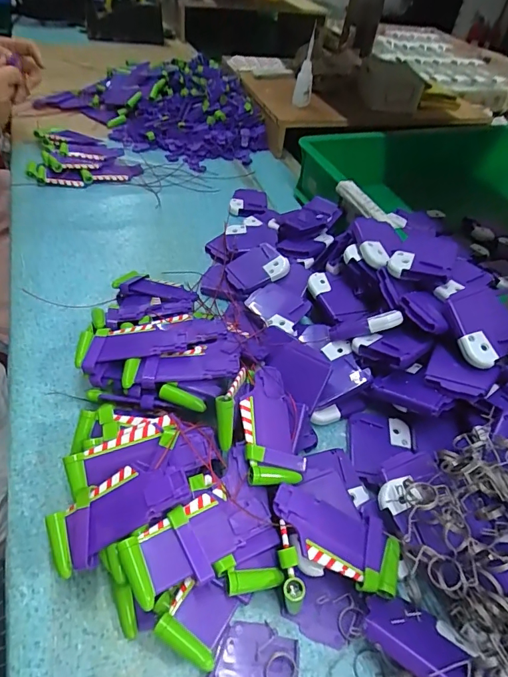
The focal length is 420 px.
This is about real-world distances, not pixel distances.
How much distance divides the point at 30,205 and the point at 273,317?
1.213 feet

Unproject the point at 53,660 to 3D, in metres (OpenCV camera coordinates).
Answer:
(-0.115, 0.185, 0.241)

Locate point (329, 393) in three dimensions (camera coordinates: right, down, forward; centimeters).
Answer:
(6.3, 4.6, 34.9)

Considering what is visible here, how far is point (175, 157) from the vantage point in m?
0.645

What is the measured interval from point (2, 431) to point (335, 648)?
63.3 centimetres

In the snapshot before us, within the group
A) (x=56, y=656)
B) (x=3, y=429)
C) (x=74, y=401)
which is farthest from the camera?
(x=3, y=429)

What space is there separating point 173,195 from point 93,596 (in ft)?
1.563

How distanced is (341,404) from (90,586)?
225 mm

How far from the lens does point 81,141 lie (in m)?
0.619

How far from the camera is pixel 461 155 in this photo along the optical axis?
2.190 feet

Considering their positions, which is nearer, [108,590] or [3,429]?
[108,590]

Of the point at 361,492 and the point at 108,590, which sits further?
the point at 361,492

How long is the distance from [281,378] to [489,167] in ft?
2.005

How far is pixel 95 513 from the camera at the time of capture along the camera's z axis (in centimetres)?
26.0

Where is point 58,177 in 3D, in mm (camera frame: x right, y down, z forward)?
(-266, -219, 571)

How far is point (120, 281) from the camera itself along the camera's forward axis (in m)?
0.435

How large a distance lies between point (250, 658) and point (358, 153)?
1.935 feet

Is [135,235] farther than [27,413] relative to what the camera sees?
Yes

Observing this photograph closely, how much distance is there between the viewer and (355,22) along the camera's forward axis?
32.71 inches

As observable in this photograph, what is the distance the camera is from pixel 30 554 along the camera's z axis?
274 millimetres

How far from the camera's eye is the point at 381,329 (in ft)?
1.160

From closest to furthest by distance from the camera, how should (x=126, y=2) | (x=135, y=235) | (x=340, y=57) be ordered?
(x=135, y=235) → (x=340, y=57) → (x=126, y=2)

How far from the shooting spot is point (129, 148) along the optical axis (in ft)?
2.099
